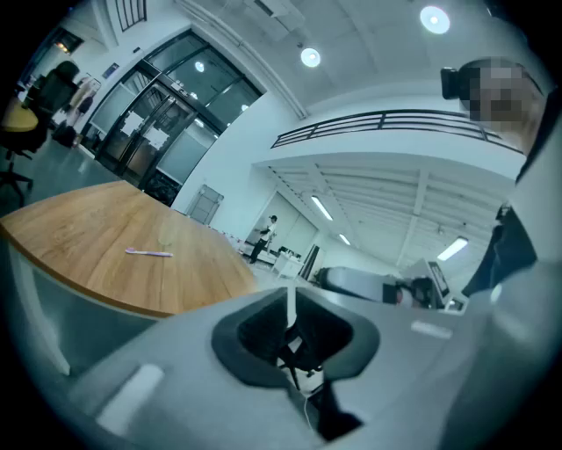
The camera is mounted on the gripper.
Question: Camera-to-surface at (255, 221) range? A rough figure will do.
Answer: Close to 384 cm.

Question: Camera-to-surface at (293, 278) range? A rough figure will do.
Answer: Approximately 456 cm.

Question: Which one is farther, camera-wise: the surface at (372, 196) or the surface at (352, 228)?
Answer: The more distant is the surface at (352, 228).

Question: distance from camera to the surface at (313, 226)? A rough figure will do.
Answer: Somewhere near 586 cm.

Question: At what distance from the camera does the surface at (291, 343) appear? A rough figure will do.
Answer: Somewhere near 92 cm.

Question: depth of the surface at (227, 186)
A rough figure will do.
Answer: It's 308 cm away.

